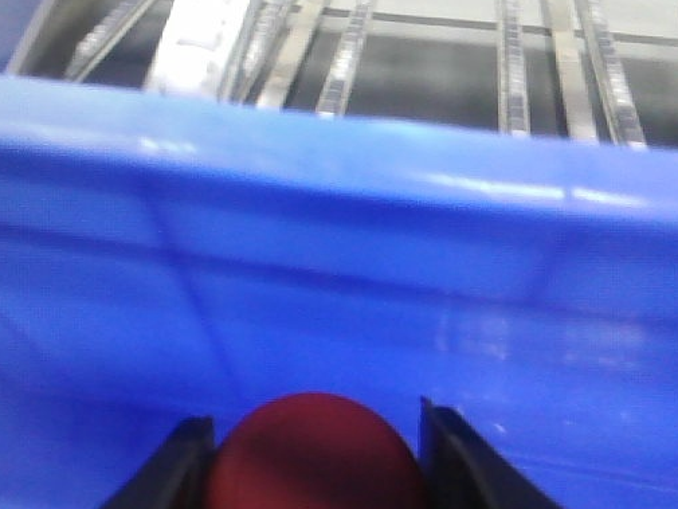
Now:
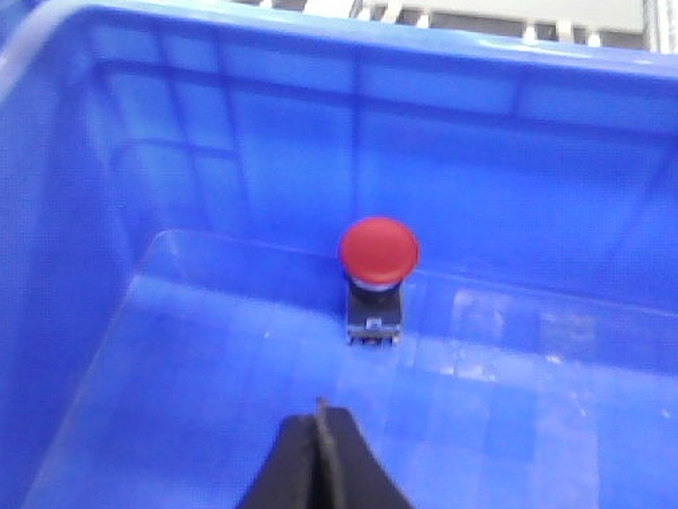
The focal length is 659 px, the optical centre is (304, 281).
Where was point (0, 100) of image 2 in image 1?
out of view
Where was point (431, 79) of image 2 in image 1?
[329, 233]
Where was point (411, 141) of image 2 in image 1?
[308, 314]
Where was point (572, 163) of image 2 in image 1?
[645, 360]
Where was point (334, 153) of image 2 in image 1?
[165, 319]
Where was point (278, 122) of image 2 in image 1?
[35, 275]
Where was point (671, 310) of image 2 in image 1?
out of view
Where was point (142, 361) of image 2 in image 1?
out of view
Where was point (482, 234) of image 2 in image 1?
hidden
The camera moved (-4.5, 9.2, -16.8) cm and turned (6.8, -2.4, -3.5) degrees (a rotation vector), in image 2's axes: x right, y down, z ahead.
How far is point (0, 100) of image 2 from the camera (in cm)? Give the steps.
In image 1: out of view, so can't triangulate
Depth ≈ 26.9 cm
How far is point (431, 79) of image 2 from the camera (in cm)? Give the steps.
In image 1: (329, 233)
Lens distortion: small
Without the rotation = (329, 233) rotated by (-6.8, 2.4, 3.5) degrees = (357, 314)
Disparity in y = 314 - 79 = 235 px
Pixels from centre = 314 - 281 = 33 px
Depth = (focal length · move down - pixels from centre · move ahead) / disparity = (659 · 9.2 - 33 · (-16.8)) / 235 = (6062.8 - (-554.4)) / 235 = 6617.2 / 235 = 28.2 cm
